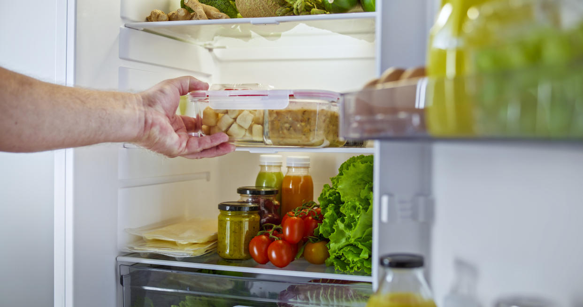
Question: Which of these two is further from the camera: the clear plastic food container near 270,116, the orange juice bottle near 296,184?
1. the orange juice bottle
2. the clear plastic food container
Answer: 1

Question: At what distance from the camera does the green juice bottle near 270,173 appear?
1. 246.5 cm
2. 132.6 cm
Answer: 2

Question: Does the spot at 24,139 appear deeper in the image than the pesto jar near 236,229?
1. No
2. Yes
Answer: 1

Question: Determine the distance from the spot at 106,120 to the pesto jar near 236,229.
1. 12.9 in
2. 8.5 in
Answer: 1

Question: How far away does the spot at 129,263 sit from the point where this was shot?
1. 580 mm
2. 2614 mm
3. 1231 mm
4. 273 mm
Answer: 3

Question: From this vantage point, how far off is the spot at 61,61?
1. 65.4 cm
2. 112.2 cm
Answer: 2

